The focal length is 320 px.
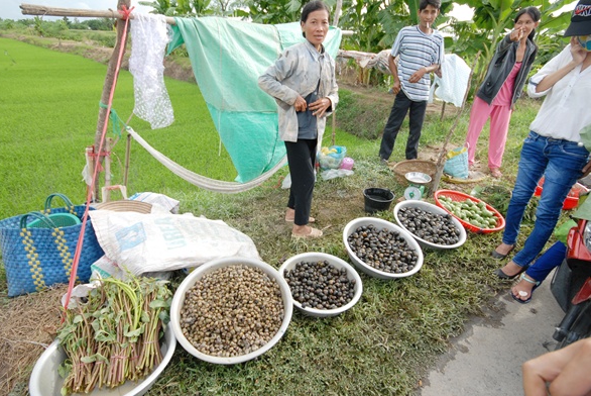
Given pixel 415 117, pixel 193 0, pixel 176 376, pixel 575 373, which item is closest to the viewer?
pixel 575 373

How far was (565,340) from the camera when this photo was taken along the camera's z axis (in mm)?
1943

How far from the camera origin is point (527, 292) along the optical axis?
99.0 inches

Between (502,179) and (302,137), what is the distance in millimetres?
3274

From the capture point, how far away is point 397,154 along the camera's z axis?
514 centimetres

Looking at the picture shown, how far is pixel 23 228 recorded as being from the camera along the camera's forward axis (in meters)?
2.11

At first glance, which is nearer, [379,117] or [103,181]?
[103,181]

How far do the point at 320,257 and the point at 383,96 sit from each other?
721cm

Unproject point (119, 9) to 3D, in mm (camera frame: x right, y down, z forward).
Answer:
(-1223, -1307, 2209)

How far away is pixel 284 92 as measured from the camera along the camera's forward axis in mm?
2454

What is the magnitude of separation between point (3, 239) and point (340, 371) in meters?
2.36

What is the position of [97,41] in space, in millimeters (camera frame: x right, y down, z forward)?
(-17737, -13949, 28469)

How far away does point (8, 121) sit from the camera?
7.11 metres

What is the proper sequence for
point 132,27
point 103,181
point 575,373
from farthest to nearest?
point 103,181 > point 132,27 > point 575,373

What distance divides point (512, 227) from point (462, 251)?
0.45m

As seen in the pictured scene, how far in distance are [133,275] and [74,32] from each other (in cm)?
4092

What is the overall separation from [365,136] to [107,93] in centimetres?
638

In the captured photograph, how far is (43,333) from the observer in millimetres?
2024

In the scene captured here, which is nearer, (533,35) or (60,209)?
(60,209)

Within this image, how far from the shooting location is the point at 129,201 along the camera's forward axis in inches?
107

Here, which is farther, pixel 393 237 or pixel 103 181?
pixel 103 181

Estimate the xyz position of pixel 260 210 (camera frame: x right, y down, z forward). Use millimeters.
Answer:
(-390, 140, 3631)

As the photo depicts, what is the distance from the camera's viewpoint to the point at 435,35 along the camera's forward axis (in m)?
3.99
